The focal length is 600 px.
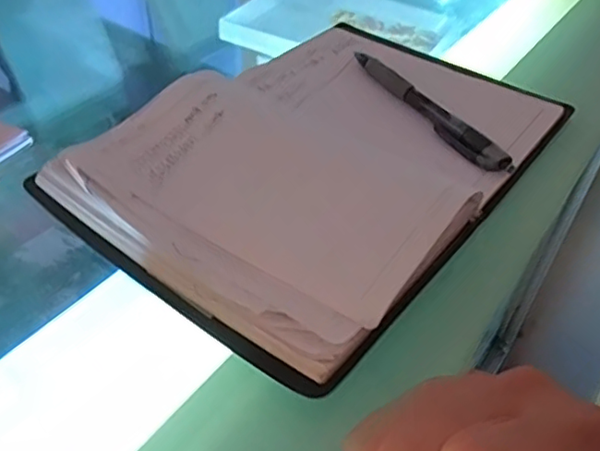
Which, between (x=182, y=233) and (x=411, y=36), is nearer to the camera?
(x=182, y=233)

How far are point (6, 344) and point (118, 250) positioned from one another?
0.953 meters

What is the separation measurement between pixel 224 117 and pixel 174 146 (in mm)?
30

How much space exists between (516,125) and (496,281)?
73.5cm

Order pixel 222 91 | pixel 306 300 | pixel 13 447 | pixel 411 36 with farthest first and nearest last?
pixel 411 36
pixel 13 447
pixel 222 91
pixel 306 300

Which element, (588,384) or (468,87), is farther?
(588,384)

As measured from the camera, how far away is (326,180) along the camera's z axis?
27.6cm

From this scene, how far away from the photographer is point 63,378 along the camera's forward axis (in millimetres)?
620

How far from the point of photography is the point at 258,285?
0.236 m

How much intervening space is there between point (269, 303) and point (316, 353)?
28 millimetres

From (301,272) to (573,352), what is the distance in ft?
3.847

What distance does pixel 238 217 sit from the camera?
26.4cm

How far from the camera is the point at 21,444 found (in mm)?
581

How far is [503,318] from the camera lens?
1.051 metres

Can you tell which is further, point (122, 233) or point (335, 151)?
point (335, 151)

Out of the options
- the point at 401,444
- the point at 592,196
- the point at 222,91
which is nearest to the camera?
the point at 401,444

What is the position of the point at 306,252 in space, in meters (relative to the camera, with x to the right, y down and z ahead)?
(0.003, 0.011, 0.250)

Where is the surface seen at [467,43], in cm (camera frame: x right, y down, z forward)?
(18.6, -20.1, 66.1)

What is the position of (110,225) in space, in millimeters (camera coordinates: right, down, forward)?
(-83, 0, 261)

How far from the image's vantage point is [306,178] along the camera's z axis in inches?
10.96

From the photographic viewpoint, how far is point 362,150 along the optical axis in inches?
11.46

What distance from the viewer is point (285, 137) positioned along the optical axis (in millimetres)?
296

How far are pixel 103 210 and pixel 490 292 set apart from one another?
90.1cm
